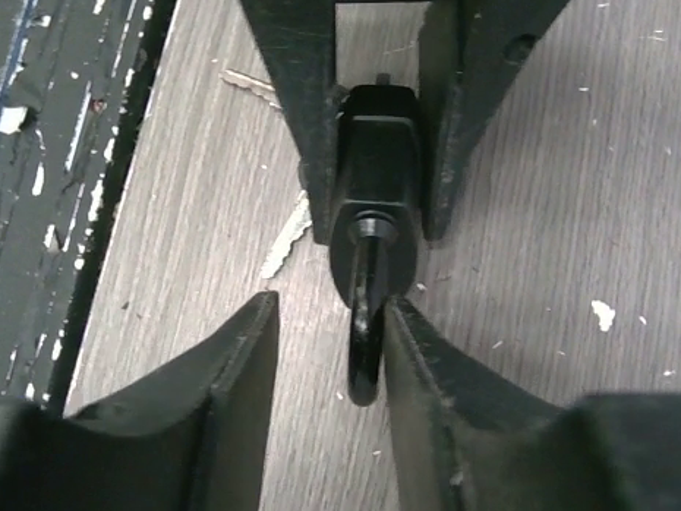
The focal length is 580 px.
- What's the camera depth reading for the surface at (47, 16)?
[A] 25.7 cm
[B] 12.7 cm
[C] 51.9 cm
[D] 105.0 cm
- A
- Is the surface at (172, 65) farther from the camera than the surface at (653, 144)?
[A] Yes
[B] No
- A
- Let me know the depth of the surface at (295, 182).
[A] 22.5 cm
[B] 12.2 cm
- A
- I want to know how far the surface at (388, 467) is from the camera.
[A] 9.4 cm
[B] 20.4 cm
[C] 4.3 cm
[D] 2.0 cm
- B
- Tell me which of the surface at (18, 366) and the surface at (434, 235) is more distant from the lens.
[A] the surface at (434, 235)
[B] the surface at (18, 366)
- B
